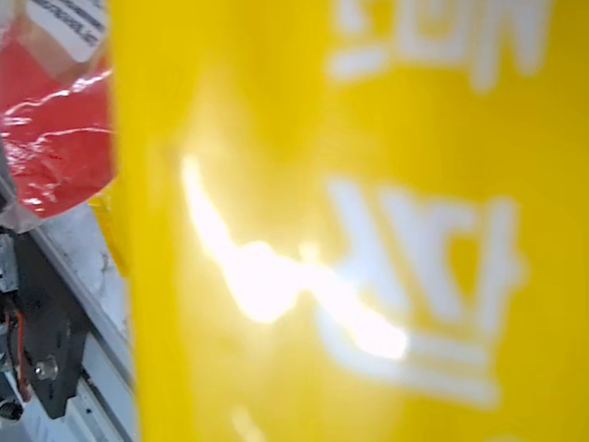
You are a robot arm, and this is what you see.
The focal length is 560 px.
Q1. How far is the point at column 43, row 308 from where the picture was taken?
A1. about 36.2 cm

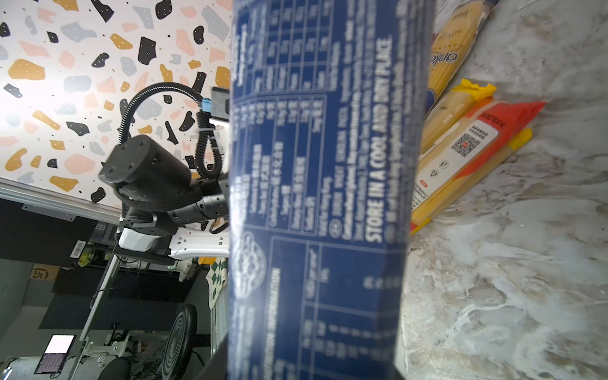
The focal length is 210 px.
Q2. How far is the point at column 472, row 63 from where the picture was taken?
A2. about 37.0 cm

